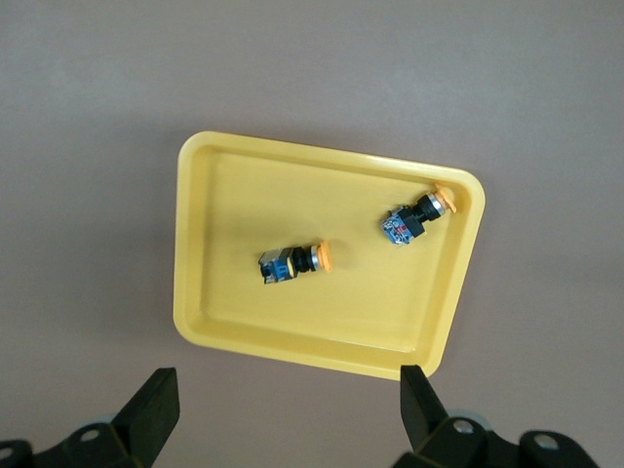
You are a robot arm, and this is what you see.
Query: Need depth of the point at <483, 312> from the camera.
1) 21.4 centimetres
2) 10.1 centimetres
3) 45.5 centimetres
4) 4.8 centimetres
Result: 3)
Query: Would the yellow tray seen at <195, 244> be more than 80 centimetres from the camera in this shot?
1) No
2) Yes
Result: 1)
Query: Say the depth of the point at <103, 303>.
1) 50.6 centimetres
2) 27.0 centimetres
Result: 1)
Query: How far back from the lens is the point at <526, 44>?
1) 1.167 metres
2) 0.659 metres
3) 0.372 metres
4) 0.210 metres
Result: 3)
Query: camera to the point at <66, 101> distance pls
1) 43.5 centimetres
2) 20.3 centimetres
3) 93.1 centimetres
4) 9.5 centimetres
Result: 1)
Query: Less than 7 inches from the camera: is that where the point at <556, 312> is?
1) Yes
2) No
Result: 2)
